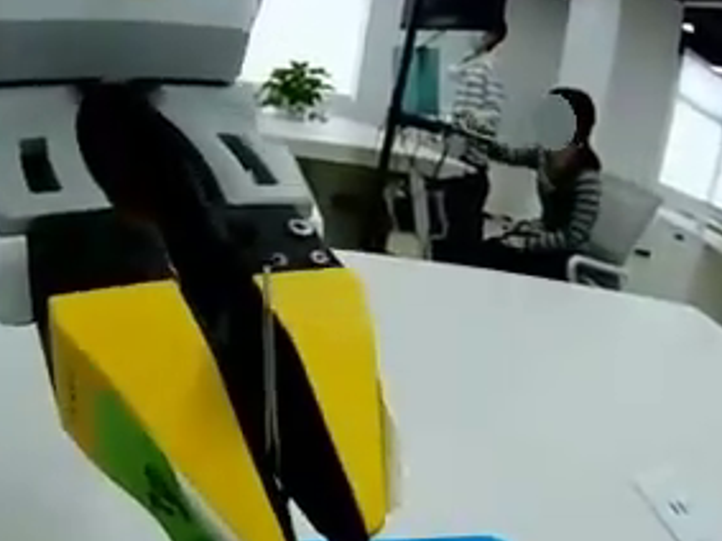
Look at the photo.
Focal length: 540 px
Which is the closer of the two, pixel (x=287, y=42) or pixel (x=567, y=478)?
pixel (x=567, y=478)
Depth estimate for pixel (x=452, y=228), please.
247.6 cm
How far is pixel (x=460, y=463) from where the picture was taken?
33.2 cm
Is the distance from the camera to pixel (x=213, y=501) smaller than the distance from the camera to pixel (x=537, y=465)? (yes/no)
yes
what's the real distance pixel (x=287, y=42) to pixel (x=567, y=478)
425.4 cm
